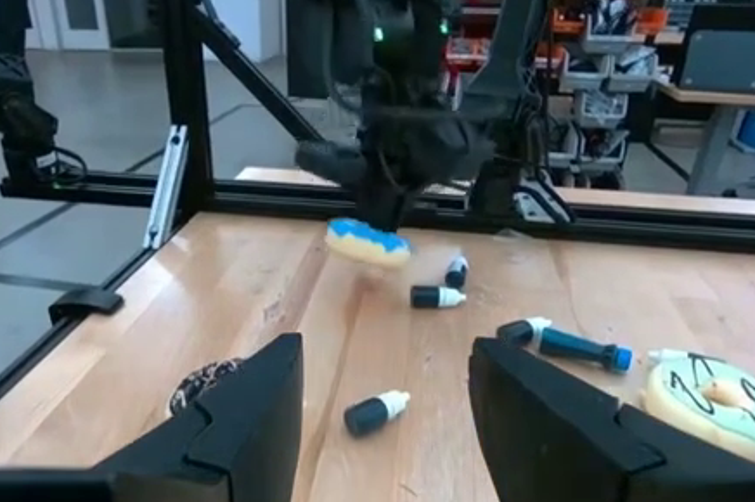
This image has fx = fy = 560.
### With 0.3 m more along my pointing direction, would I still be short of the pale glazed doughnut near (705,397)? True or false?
False.

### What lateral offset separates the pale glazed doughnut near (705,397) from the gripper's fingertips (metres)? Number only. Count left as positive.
-0.226

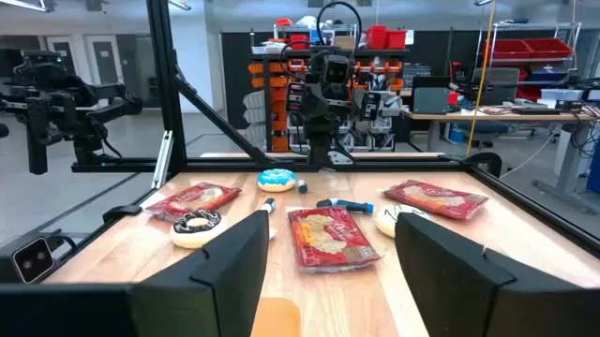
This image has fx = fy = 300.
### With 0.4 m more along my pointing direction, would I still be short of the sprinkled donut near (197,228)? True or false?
False.

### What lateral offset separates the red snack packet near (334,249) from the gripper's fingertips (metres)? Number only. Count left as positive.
-0.032

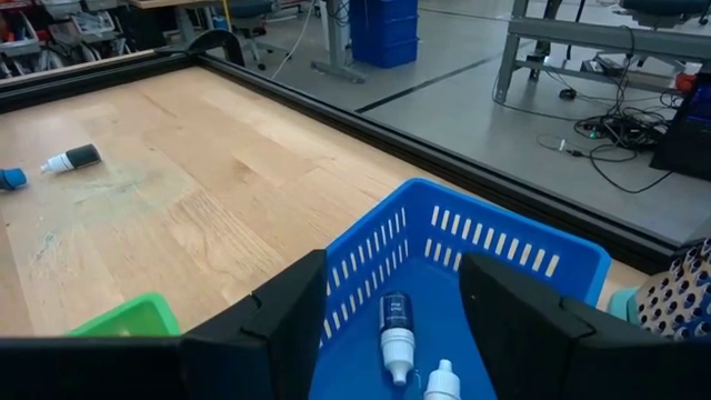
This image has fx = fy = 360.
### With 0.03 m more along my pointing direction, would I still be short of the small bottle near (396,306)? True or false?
True.

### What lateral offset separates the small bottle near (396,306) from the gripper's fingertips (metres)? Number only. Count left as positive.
-0.010

